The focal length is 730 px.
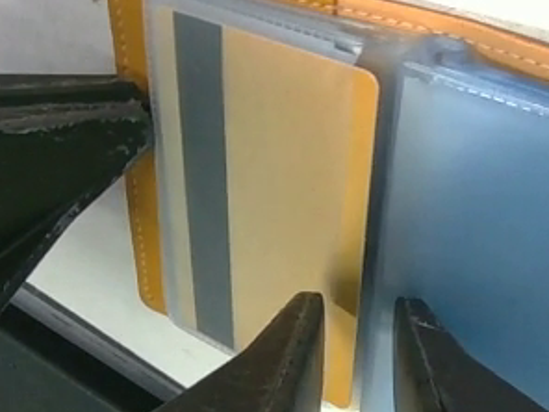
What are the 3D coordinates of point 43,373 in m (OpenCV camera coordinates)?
(-0.083, 0.061, 0.277)

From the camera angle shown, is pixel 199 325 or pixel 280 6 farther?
pixel 199 325

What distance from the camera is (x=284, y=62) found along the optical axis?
137mm

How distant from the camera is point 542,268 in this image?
122mm

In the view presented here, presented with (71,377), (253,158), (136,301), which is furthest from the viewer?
(71,377)

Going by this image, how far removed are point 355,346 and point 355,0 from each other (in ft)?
0.239

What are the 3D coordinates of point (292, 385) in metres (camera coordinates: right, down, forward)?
(0.002, 0.023, 0.095)

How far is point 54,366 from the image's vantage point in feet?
0.892

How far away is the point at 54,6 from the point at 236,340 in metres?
0.093

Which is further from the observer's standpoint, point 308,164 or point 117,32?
point 117,32

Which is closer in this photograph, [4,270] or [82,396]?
[4,270]

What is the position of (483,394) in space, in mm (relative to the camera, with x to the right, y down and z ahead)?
(26, 24, 89)

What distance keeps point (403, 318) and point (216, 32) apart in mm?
66

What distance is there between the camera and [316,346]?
124 millimetres

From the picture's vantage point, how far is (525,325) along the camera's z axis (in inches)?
5.08

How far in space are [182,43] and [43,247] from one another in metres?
0.056

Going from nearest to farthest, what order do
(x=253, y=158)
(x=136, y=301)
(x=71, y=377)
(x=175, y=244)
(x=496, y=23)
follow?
(x=496, y=23), (x=253, y=158), (x=175, y=244), (x=136, y=301), (x=71, y=377)

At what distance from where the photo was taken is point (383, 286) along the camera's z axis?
0.479 ft

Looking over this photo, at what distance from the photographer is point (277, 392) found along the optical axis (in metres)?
0.092

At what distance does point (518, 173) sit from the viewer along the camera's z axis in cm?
11.8

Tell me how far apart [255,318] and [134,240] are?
4.7 centimetres

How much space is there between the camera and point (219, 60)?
148 millimetres
